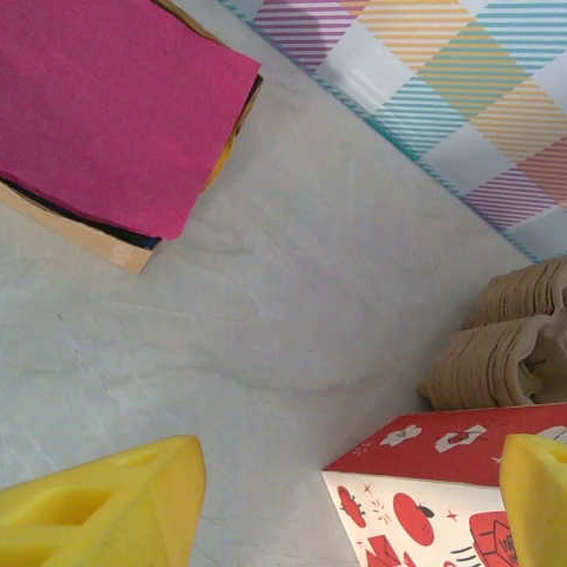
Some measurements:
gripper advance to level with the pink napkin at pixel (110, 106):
305 mm
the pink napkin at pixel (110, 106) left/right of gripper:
left
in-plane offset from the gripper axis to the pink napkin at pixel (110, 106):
181 mm to the left, 41 mm up
